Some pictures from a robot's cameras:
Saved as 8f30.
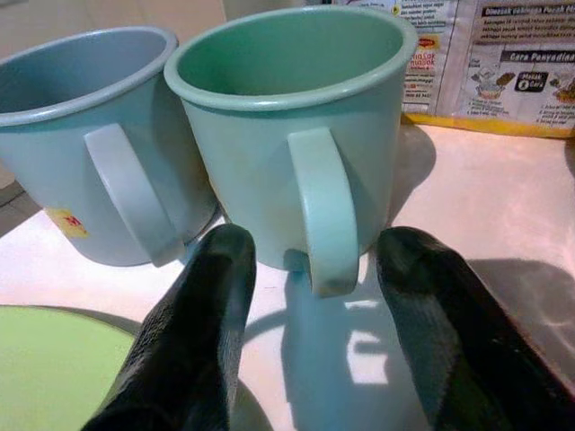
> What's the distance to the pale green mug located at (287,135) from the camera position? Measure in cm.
9.8 cm
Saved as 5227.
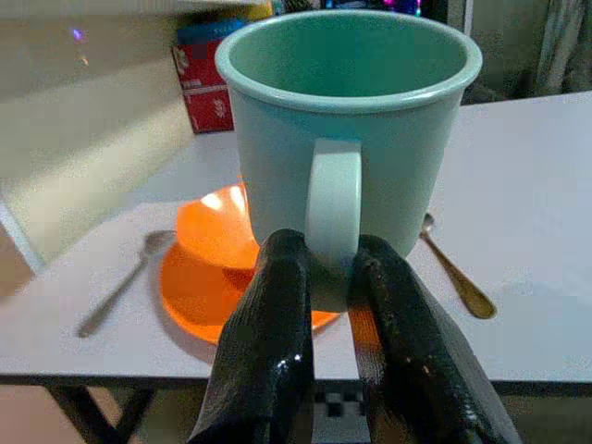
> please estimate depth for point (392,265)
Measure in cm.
7.5 cm
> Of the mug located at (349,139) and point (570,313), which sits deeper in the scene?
point (570,313)
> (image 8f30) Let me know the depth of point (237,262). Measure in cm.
9.0 cm
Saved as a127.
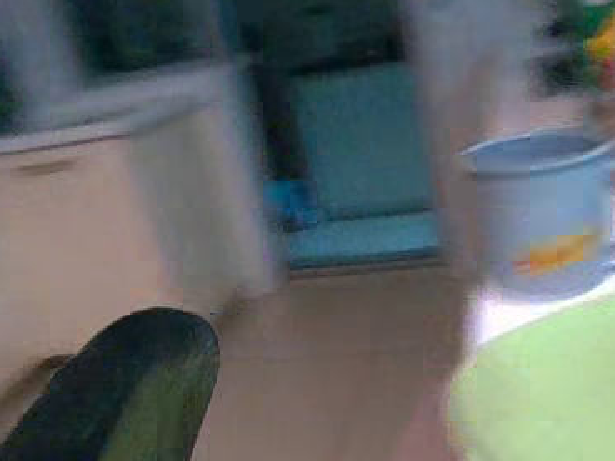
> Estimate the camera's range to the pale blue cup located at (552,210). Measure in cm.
35.5 cm
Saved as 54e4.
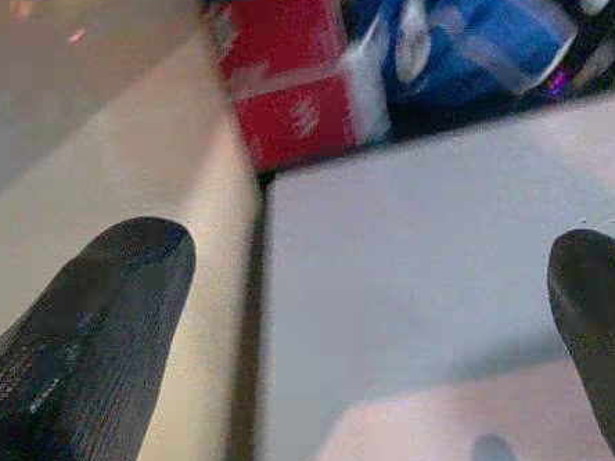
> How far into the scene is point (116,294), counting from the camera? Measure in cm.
7.3 cm
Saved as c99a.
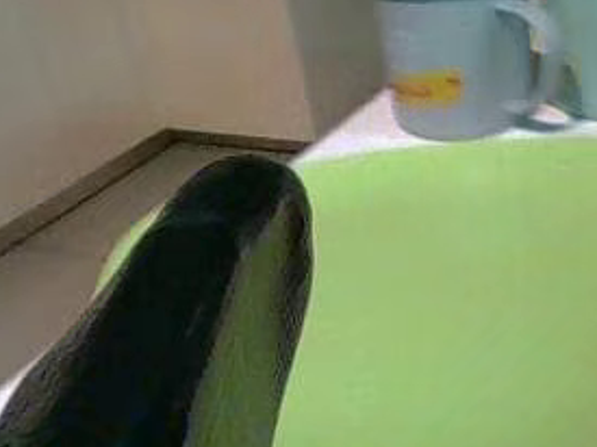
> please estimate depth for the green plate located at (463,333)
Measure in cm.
30.0 cm
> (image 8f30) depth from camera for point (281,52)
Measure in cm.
15.6 cm
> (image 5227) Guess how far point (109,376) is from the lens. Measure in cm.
28.9 cm
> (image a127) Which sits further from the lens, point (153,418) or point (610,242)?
point (610,242)
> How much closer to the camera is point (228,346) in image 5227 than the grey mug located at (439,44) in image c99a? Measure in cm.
34.8 cm
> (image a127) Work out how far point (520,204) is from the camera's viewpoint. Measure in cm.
35.8 cm
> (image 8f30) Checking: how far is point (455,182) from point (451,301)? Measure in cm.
12.3 cm
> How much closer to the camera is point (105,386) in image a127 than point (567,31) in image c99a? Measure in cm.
33.4 cm
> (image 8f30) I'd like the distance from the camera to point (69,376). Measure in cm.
12.0 cm
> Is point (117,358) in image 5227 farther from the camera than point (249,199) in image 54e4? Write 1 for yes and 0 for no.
0
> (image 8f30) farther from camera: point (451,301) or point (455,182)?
point (455,182)
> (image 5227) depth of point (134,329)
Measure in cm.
32.9 cm
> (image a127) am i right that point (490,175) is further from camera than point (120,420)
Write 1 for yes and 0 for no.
1
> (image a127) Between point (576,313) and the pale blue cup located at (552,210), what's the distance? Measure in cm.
6.1 cm
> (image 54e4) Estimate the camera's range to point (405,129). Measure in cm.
76.5 cm
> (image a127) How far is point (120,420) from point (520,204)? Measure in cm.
31.9 cm
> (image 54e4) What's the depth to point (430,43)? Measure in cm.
73.5 cm
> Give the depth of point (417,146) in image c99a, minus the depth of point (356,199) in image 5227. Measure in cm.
36.0 cm
